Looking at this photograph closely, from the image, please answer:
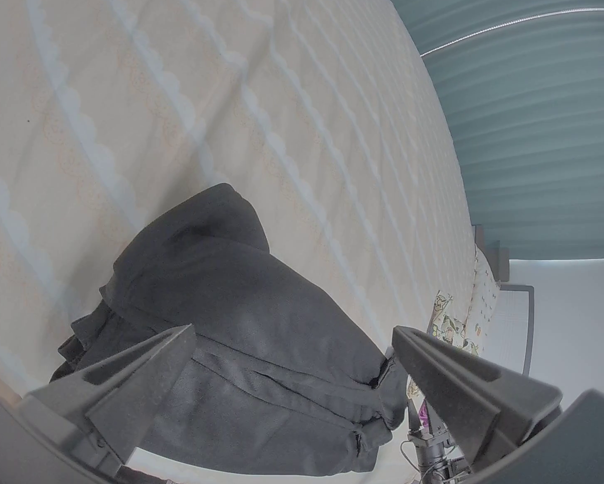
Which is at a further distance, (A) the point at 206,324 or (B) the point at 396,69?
(B) the point at 396,69

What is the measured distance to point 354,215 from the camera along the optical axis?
292mm

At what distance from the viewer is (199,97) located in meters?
0.15

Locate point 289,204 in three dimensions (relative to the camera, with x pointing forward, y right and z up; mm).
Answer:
(218, -13, 38)

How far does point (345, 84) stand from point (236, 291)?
337 millimetres

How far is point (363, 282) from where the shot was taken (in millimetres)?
309

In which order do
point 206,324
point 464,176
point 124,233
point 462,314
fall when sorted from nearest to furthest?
point 124,233
point 206,324
point 462,314
point 464,176

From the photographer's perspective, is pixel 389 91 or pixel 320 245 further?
pixel 389 91

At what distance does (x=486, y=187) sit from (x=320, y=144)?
5.542 ft

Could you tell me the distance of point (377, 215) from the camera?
0.34m

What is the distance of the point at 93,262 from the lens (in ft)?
0.35

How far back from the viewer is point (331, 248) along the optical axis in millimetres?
261

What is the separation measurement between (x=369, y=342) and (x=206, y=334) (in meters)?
0.25

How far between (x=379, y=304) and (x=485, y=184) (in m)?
1.59

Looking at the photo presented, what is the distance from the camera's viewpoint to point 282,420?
194 millimetres

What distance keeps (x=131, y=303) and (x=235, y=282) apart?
7.7 cm

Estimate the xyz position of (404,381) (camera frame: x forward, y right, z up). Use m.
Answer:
(0.431, 0.241, -0.328)

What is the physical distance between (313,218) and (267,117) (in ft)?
0.39

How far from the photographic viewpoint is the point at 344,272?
0.28 m

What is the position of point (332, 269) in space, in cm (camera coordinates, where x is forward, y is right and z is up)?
(26.3, 3.7, -3.3)

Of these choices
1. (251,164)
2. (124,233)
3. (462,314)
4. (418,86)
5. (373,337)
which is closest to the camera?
(124,233)

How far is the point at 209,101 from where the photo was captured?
156 mm

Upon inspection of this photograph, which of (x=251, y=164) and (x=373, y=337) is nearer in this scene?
(x=251, y=164)
